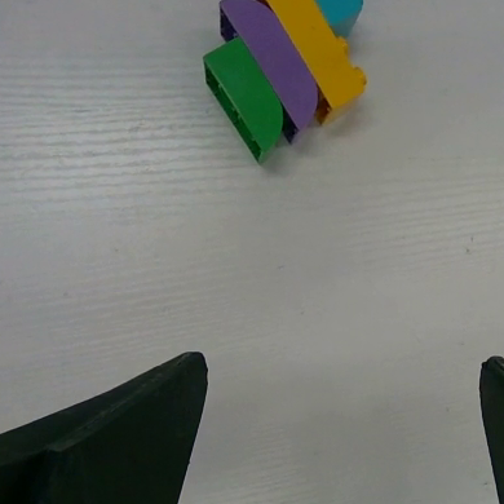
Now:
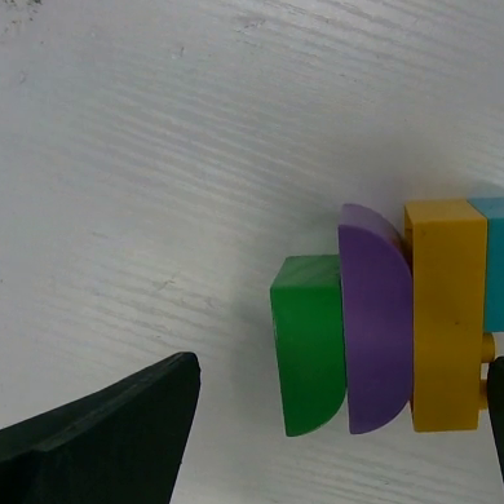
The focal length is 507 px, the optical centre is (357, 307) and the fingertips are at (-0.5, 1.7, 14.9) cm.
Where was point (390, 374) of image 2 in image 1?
[297, 74]
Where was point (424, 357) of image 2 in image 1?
[308, 56]
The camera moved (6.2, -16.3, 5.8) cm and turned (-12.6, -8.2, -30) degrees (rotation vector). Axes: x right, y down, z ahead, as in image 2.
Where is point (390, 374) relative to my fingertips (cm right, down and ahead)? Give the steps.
Match in image 1: (297, 74)
Lens distortion: small
Corrected for the turn = (297, 74) rotated by (12.6, 8.2, 30) degrees = (539, -56)
Disparity in y = -56 - 374 = -430 px
Pixels from centre = -56 - 307 = -363 px
Depth = (focal length · move down - pixels from centre · move ahead) / disparity = (507 · (-16.3) - (-363) · 5.8) / (-430) = (-8264.1 - (-2105.4)) / (-430) = -6158.7 / (-430) = 14.3 cm
Right of the camera = (x - centre x) · depth / focal length = (390 - 357) · 14.3 / 507 = 0.9 cm
Down from the camera = (y - centre y) · depth / focal length = (374 - 307) · 14.3 / 507 = 1.9 cm
From the fingertips = (right, down, depth) - fingertips = (0.9, 1.9, 14.3) - (-0.5, 1.7, 14.9) = (1.4, 0.2, -0.6) cm
Is that point where the fingertips would close? yes
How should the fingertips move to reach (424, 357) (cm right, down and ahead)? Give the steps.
Match in image 1: (308, 56)
Lens distortion: small
Corrected for the turn = (308, 56) rotated by (12.6, 8.2, 30) degrees = (562, -72)
Disparity in y = -72 - 357 = -429 px
Pixels from centre = -72 - 307 = -379 px
Depth = (focal length · move down - pixels from centre · move ahead) / disparity = (507 · (-16.3) - (-379) · 5.8) / (-429) = (-8264.1 - (-2198.2)) / (-429) = -6065.9 / (-429) = 14.1 cm
Right of the camera = (x - centre x) · depth / focal length = (424 - 357) · 14.1 / 507 = 1.9 cm
Down from the camera = (y - centre y) · depth / focal length = (357 - 307) · 14.1 / 507 = 1.4 cm
From the fingertips = (right, down, depth) - fingertips = (1.9, 1.4, 14.1) - (-0.5, 1.7, 14.9) = (2.4, -0.3, -0.8) cm
Is that point where the fingertips would close? maybe
